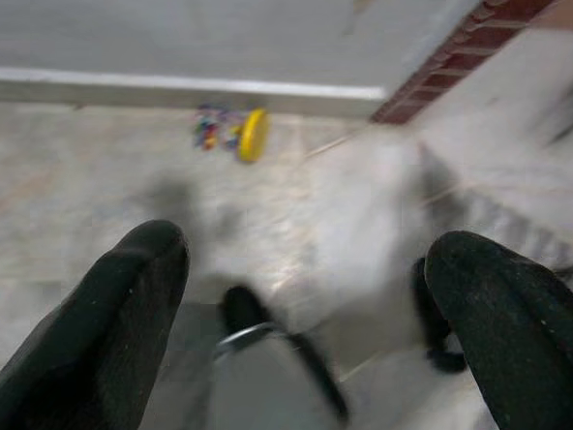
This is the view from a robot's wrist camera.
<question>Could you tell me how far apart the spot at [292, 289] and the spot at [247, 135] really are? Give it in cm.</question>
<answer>26 centimetres.</answer>
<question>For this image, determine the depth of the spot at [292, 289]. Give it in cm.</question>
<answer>66 centimetres.</answer>
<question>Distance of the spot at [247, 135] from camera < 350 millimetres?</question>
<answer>No.</answer>
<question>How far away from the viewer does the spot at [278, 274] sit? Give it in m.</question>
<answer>0.66 metres.</answer>
